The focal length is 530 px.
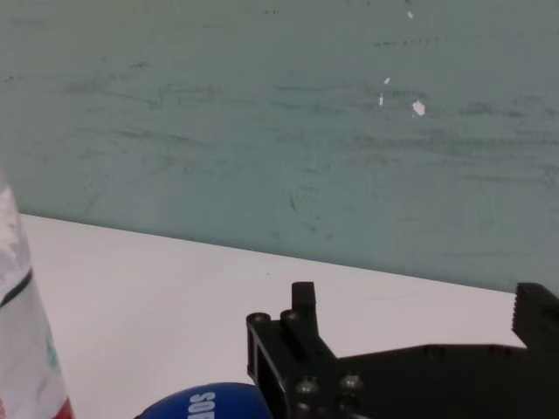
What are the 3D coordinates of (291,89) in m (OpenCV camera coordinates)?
(0.003, -0.095, 0.396)

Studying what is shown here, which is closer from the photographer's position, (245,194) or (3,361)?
(3,361)

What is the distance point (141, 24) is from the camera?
1.472 feet

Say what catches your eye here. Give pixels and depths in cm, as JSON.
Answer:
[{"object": "button", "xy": [205, 402], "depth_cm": 21.5}]

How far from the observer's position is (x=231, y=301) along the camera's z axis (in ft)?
1.257

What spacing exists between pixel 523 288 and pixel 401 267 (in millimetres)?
233

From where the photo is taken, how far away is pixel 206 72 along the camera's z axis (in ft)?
1.412

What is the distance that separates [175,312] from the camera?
1.236ft

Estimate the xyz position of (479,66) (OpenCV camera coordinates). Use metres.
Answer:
(0.116, -0.091, 0.323)

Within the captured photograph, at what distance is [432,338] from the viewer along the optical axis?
31.7 centimetres

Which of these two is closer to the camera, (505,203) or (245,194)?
(505,203)

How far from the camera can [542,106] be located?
31.3 centimetres

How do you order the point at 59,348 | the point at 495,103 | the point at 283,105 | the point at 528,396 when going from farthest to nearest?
the point at 283,105
the point at 59,348
the point at 495,103
the point at 528,396

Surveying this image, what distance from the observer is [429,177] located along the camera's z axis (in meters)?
0.363

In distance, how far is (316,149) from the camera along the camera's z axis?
0.402 metres

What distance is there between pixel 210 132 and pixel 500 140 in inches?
9.17

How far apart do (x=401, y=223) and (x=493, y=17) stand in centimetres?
14.7

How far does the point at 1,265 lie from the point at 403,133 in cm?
28.8
